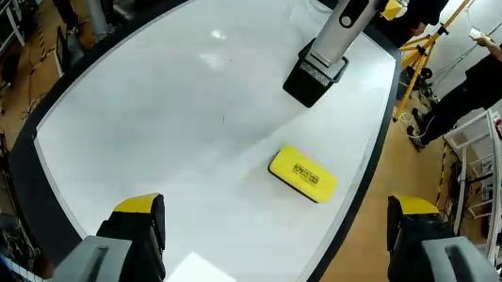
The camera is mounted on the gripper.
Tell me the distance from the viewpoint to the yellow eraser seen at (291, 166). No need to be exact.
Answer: 29 cm
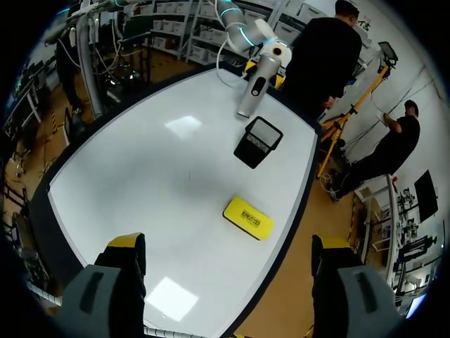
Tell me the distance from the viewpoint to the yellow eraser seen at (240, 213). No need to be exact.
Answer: 29 cm
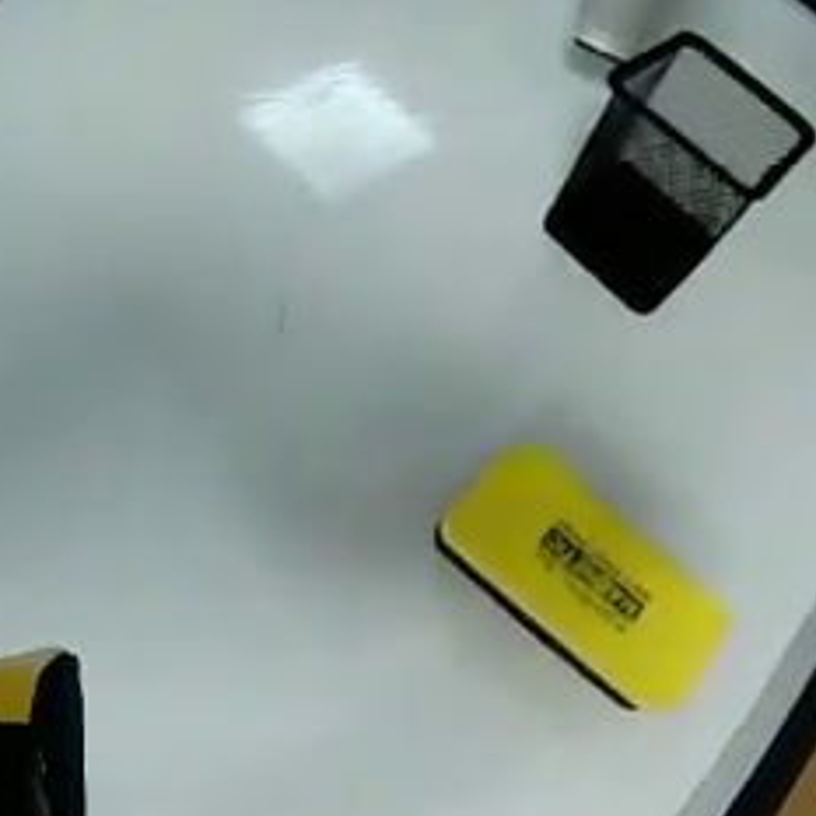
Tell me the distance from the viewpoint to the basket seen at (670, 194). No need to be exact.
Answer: 29 cm
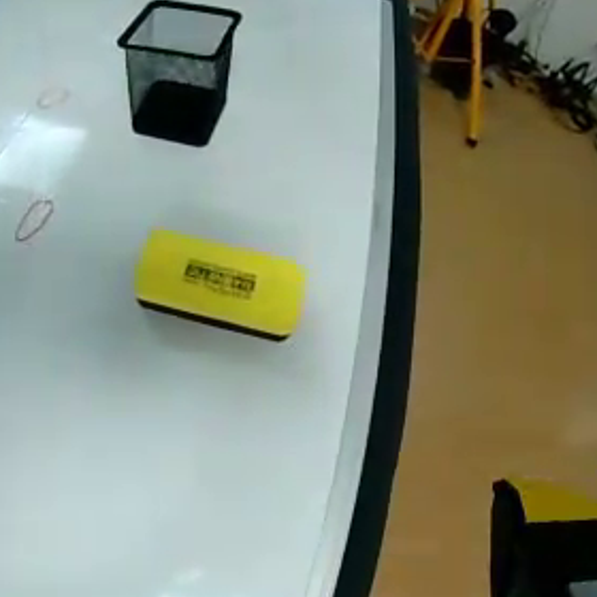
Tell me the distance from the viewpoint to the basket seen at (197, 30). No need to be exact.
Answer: 33 cm
